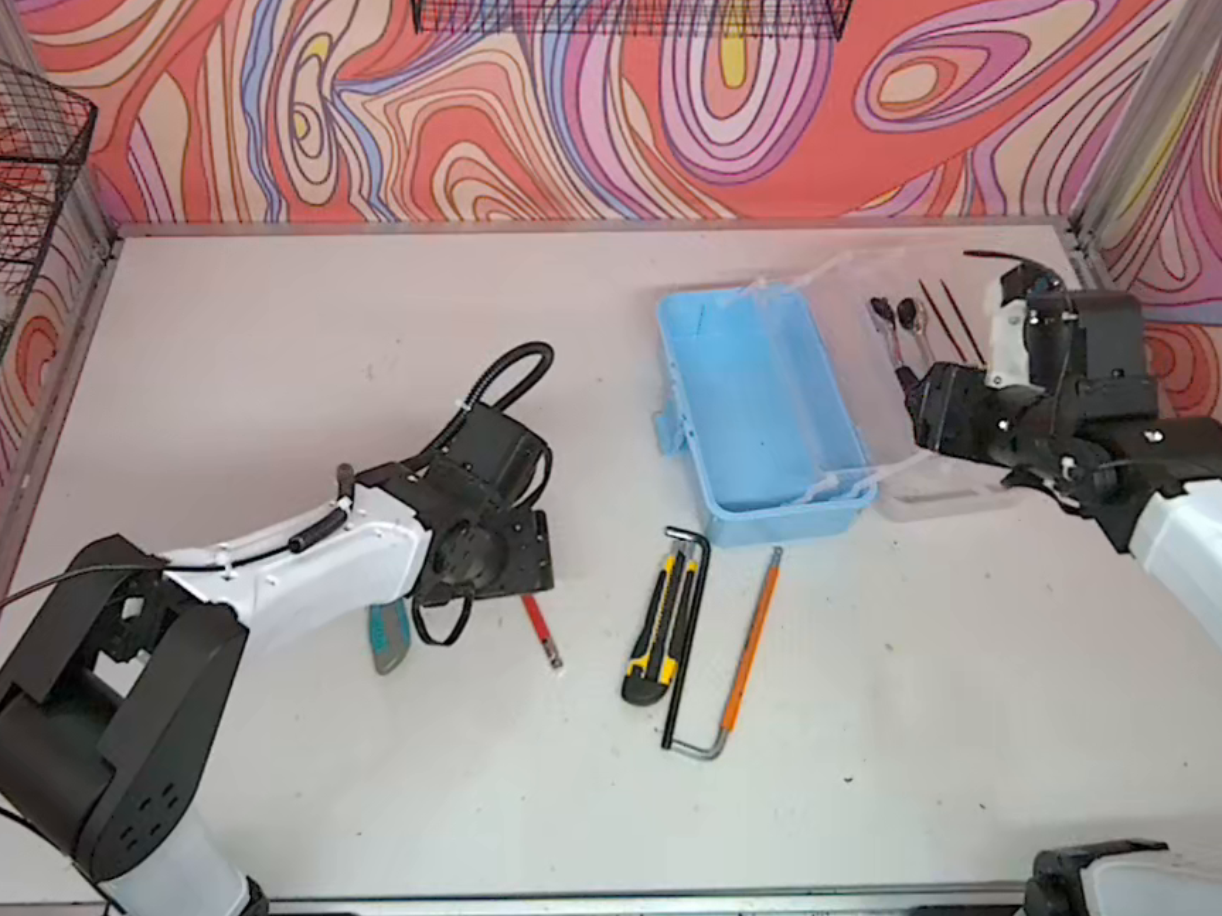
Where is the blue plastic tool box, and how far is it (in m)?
(766, 446), 1.041 m
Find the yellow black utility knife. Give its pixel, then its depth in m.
(654, 661), 0.887 m
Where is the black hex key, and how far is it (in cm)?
(701, 578), 94.7 cm
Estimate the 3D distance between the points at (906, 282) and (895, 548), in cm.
26.6
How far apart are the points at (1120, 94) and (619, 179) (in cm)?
56.4
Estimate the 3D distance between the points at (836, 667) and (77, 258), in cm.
95.3
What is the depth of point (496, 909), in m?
0.785
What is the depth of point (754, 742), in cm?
87.5
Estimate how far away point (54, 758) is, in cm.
46.1
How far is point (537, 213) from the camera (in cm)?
126.7
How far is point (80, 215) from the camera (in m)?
1.215
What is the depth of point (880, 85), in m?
1.145
